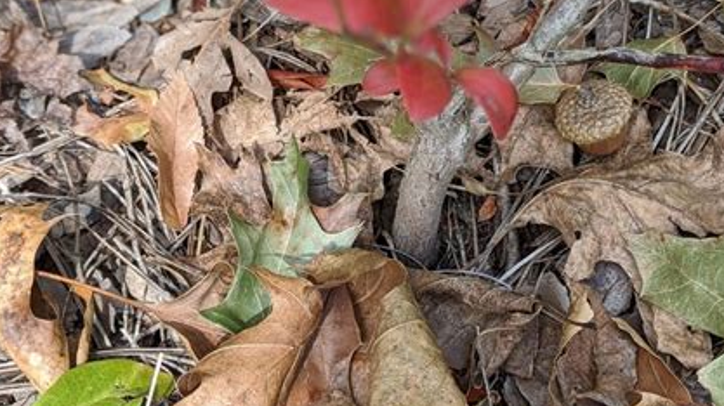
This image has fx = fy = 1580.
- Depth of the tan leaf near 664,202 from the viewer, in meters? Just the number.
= 0.399
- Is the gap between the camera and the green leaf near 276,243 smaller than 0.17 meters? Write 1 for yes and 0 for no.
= 0
